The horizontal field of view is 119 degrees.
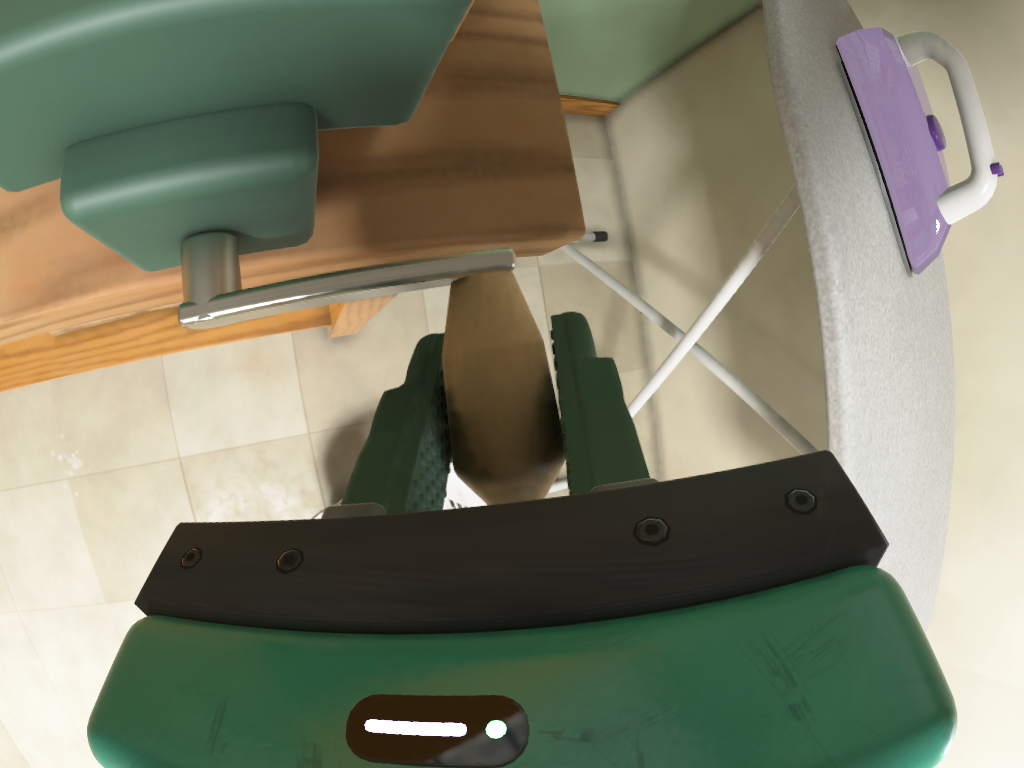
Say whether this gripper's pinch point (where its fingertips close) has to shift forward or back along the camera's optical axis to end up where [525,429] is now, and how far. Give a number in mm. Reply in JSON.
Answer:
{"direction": "back", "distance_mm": 39}

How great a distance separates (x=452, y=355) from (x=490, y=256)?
0.083 feet

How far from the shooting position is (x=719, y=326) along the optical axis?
3.543 feet

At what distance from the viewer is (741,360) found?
3.394ft

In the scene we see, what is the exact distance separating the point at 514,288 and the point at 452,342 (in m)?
0.020

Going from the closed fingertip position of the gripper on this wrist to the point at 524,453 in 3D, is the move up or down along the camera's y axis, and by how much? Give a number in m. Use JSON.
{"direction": "down", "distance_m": 0.026}

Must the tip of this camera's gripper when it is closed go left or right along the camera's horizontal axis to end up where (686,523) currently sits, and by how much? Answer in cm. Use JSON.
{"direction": "right", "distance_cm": 2.4}

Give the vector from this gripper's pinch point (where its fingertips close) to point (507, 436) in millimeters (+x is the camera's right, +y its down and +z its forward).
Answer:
(1, 22, -40)

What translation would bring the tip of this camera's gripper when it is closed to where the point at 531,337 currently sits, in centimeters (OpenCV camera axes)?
(0.7, -0.1, -3.6)

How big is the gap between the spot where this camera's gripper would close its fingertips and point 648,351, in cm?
125.5

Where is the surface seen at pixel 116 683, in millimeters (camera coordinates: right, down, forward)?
(-56, 42, 44)

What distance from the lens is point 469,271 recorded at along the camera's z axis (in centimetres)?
11.5

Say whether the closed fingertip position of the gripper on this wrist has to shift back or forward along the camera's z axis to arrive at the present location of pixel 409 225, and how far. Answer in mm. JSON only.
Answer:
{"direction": "forward", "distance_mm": 31}

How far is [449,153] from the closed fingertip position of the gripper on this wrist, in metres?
0.096

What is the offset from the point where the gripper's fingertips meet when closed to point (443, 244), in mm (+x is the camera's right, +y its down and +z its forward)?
(-25, -46, 39)

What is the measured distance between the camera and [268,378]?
0.972 metres

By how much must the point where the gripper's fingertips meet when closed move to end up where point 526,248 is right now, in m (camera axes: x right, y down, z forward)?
(0.009, -0.053, 0.072)

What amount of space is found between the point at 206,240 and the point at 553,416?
0.096 metres

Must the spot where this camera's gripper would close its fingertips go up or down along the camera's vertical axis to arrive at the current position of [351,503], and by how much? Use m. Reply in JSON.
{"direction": "down", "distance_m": 0.033}

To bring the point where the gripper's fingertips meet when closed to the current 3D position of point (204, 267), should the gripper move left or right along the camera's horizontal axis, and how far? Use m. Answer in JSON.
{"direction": "left", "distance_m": 0.072}
